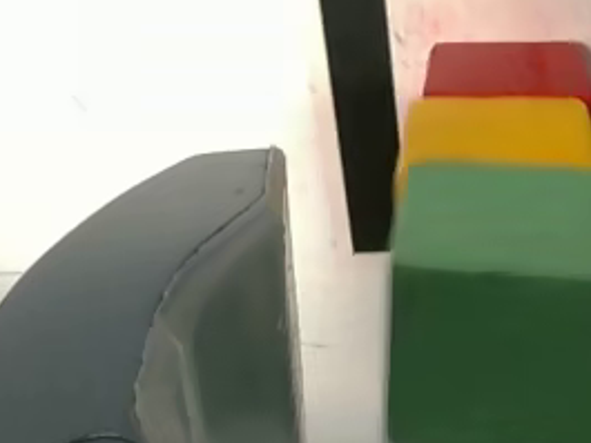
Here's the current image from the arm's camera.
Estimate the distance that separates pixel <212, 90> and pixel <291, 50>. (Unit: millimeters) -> 27mm.
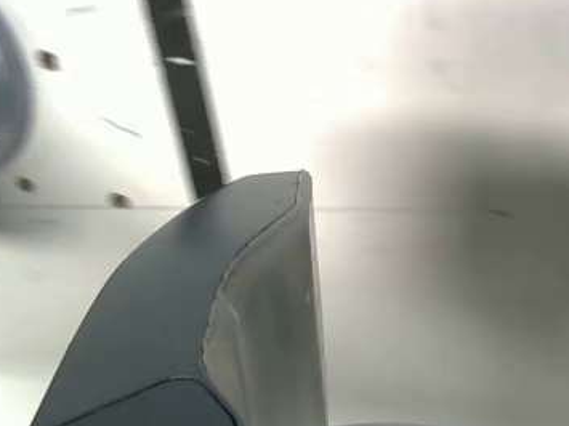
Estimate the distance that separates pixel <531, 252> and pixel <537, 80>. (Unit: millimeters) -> 73mm.
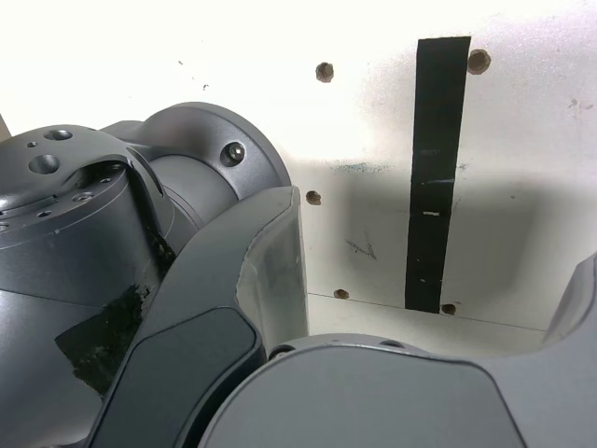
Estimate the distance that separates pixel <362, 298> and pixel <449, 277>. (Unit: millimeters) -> 55mm.
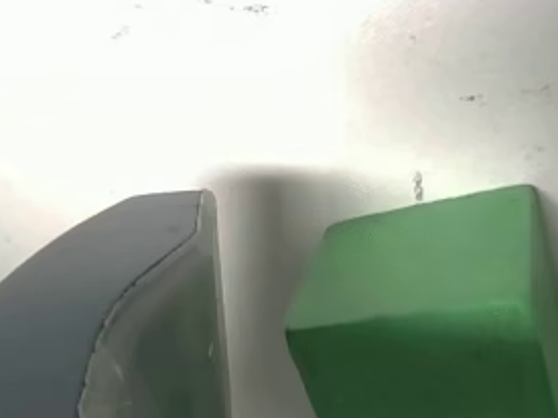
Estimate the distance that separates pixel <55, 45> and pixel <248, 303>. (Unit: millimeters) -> 69mm.
